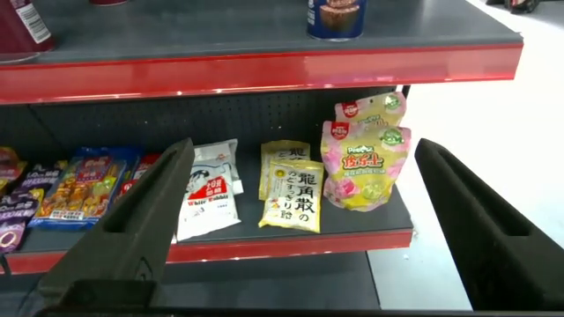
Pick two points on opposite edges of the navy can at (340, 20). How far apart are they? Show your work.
True size ≈ 6.2 cm
Edges: (307, 20), (363, 20)
Size in the image = 363 - 307 = 56 px
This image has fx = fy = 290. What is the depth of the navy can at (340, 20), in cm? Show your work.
Depth = focal length × true size / size in the image = 290 × 6.2 / 56 = 32.1 cm
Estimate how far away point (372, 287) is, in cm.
93.8
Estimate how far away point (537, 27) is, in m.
2.37
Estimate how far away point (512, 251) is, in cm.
7.5
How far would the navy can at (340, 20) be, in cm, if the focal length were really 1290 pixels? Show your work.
Depth = focal length × true size / size in the image = 1290 × 6.2 / 56 = 142.8 cm
